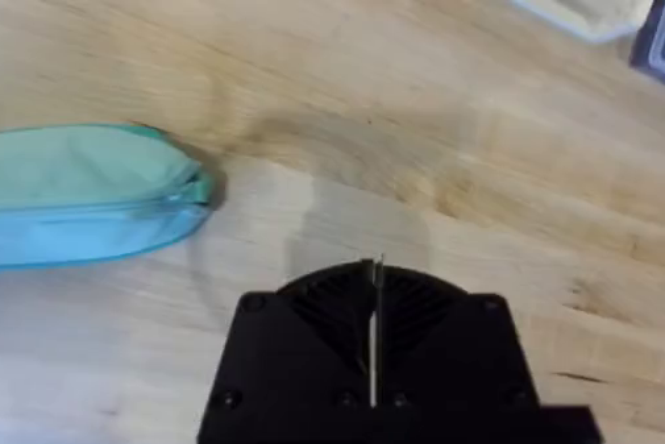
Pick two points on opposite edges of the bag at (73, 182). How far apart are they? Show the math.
Real size ~ 8.5 cm
Edges: (69, 126), (80, 263)
Apparent size = sqrt((80 - 69)**2 + (263 - 126)**2) = 137 px
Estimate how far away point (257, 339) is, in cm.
15.3
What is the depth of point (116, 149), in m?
0.277
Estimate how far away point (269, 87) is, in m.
0.344
